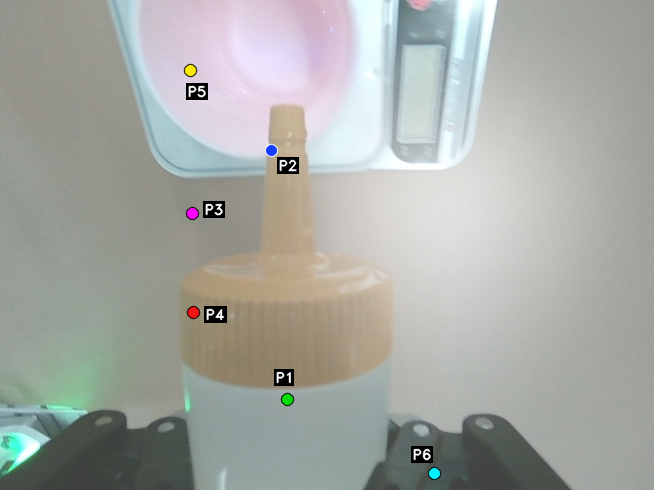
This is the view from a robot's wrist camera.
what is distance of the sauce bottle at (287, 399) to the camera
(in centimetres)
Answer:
8.8 centimetres
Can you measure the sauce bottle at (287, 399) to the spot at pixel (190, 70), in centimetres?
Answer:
16.6 centimetres
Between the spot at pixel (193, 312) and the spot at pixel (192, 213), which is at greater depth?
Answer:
the spot at pixel (192, 213)
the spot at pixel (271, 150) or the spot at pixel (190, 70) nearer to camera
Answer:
the spot at pixel (190, 70)
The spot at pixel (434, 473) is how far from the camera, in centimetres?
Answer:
9.7 centimetres
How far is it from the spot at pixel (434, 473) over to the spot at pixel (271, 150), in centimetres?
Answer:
18.7 centimetres
